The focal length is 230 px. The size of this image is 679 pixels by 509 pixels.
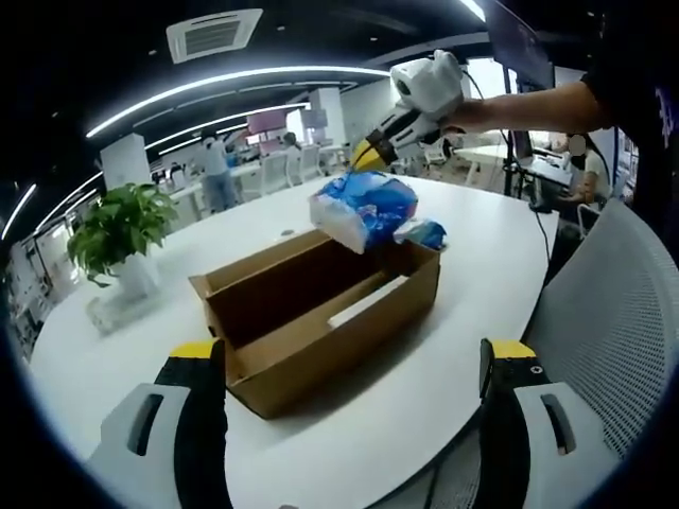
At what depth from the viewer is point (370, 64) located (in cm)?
423.1

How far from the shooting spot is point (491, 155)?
1.69 meters

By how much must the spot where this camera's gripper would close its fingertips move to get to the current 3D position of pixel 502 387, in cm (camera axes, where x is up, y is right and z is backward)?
(-0.3, 6.0, 6.7)

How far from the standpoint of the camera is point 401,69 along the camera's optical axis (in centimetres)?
19.4

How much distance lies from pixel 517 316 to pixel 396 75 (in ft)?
1.21

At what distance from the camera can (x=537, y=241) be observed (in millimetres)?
408

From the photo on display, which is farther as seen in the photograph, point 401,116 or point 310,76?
point 310,76

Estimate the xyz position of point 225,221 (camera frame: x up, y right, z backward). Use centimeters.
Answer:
(11.0, -52.8, -85.2)

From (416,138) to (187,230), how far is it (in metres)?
1.03

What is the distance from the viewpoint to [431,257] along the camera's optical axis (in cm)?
29.5

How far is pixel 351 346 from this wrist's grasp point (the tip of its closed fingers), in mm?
113

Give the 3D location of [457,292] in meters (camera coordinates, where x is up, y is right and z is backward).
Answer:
(-0.074, 0.177, -0.331)

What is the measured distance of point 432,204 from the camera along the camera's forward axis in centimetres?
68.5

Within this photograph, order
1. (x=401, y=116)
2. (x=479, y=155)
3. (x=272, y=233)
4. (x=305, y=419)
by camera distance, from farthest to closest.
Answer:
(x=479, y=155), (x=272, y=233), (x=401, y=116), (x=305, y=419)

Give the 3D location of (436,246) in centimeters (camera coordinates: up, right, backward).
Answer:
(0.1, 18.0, -43.9)

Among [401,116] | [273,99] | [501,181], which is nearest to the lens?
[401,116]

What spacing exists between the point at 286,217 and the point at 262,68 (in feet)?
14.90

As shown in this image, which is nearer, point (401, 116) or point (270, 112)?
point (401, 116)

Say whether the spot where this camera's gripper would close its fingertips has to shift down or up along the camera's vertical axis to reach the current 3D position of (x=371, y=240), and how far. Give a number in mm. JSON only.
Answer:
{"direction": "up", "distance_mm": 58}

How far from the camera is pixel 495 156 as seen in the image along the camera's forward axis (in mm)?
1656

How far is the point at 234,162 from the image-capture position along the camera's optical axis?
458.7cm

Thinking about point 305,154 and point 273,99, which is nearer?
point 305,154

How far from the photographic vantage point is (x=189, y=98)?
125.65 inches

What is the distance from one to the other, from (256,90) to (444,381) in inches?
253.95

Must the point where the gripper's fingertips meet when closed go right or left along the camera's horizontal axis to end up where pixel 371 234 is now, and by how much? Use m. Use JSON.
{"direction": "right", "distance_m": 0.029}

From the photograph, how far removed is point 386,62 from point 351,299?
604.3 centimetres
